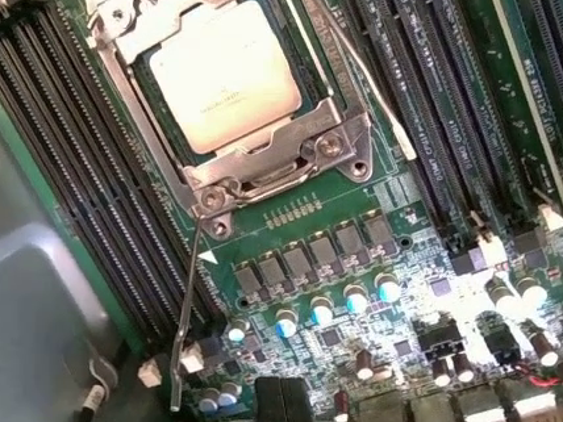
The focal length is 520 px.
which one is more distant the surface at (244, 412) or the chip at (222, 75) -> surface at (244, 412)
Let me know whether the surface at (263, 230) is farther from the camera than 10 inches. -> no
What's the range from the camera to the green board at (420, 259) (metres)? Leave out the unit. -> 0.194
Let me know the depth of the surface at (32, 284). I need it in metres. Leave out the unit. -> 0.187
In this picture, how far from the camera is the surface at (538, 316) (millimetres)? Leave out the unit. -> 195
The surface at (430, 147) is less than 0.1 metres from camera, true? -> no
